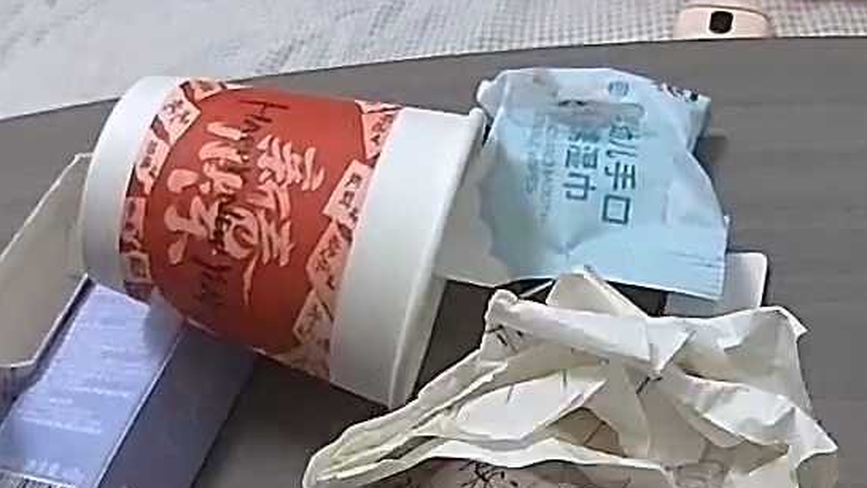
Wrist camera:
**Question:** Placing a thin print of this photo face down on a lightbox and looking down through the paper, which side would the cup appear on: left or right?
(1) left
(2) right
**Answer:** 2

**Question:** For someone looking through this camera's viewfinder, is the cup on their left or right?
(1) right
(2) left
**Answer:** 2

